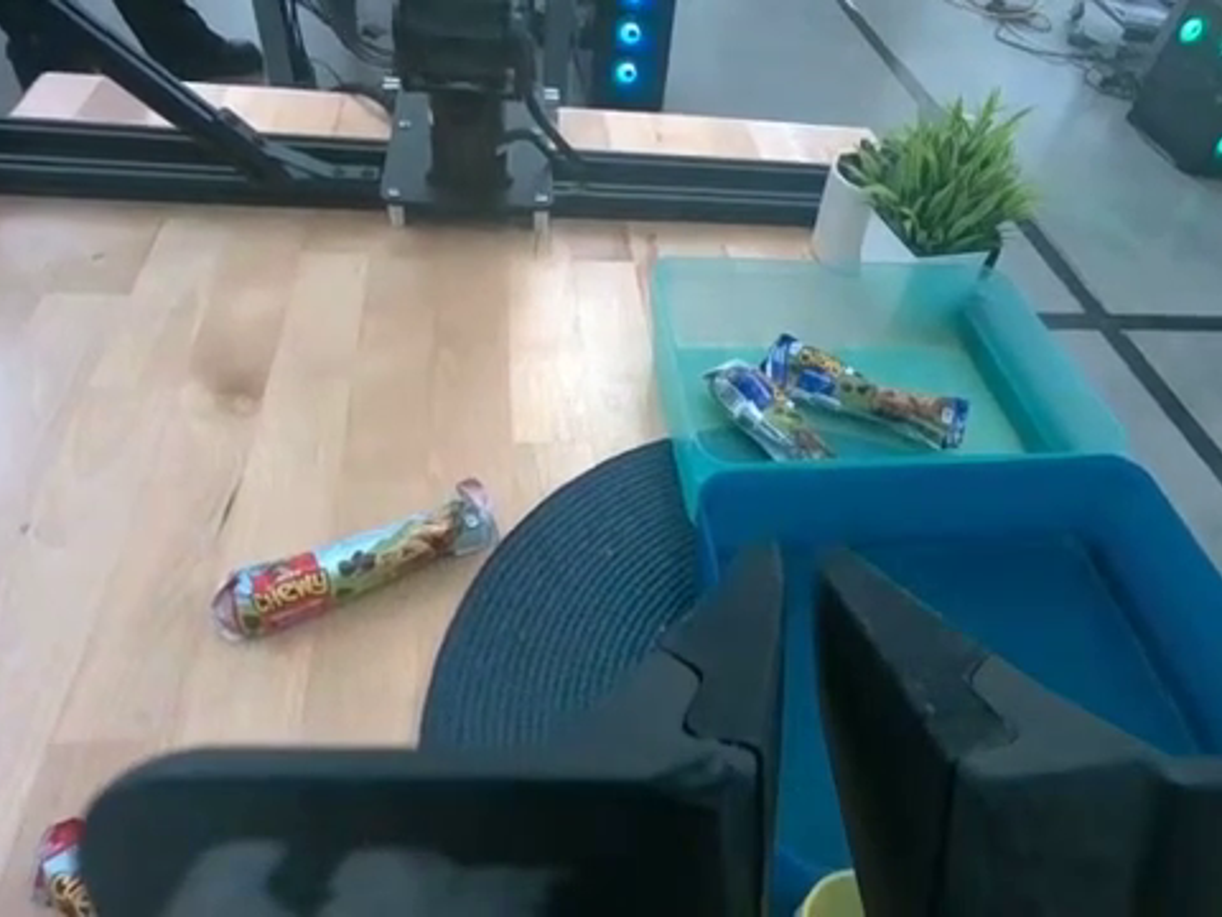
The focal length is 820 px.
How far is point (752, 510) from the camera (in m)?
0.432
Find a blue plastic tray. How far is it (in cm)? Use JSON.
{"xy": [1042, 546], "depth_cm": 50.2}
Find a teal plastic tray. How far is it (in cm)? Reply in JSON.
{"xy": [940, 334], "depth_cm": 63.2}
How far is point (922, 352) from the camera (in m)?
0.624
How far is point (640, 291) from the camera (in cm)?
63.0
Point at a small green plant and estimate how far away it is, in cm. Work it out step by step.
Location: (940, 179)
Edges: (925, 120), (983, 251)
Apparent size = sqrt((983 - 925)**2 + (251 - 120)**2) = 143 px
Actual size ~ 10.0 cm
Depth = focal length * actual size / apparent size = 820 * 10.0 / 143 = 57.3 cm
